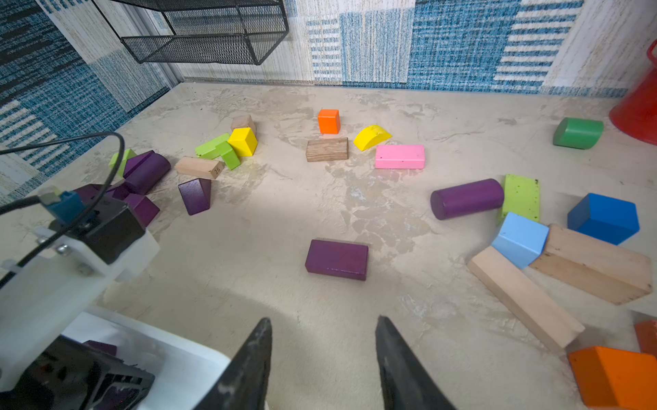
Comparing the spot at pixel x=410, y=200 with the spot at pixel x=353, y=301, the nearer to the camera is the spot at pixel x=353, y=301.
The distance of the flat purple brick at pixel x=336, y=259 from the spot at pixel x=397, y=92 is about 326 millimeters.
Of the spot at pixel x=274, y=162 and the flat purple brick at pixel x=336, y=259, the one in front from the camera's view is the flat purple brick at pixel x=336, y=259.
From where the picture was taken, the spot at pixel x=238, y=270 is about 252 millimeters away.
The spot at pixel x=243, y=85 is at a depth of 541 millimeters.
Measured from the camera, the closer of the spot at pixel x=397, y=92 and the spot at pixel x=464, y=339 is the spot at pixel x=464, y=339.
